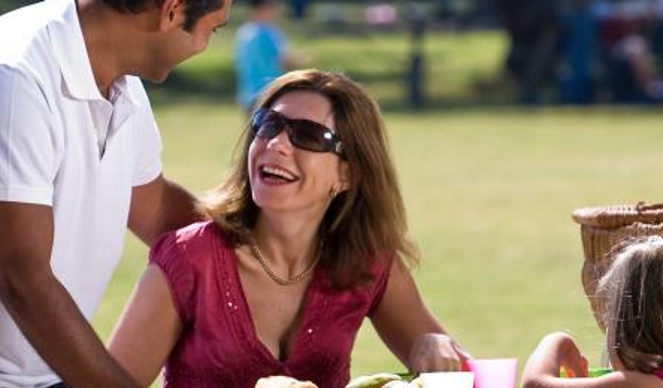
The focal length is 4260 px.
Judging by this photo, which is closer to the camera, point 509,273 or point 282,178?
point 282,178

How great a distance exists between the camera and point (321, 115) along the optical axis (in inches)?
354

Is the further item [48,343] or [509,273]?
[509,273]

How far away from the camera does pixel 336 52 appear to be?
76381mm

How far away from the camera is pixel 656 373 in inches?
296

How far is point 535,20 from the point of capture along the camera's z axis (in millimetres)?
64828

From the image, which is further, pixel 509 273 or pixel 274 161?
pixel 509 273

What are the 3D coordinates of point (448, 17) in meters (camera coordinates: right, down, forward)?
(1.91, -2.88, 69.35)

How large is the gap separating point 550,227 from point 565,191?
13.2ft

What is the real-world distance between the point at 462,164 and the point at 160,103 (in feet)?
70.9

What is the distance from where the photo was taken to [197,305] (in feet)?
29.1

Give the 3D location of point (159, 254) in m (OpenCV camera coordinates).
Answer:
(-0.36, 0.13, 8.98)

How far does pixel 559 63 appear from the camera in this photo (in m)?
61.1

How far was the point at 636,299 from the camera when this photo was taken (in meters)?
7.55

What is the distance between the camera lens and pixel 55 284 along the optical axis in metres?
7.54

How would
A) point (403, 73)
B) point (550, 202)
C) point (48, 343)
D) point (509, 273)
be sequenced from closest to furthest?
point (48, 343) → point (509, 273) → point (550, 202) → point (403, 73)

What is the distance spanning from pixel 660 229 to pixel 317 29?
64768 mm

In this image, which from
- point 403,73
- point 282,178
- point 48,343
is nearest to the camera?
point 48,343

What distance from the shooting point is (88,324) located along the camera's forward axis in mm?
7661

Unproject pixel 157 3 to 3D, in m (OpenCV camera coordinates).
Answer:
(-0.33, -0.36, 8.05)

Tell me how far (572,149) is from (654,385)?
3315cm

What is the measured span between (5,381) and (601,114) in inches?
1725

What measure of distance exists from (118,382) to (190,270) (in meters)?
1.42
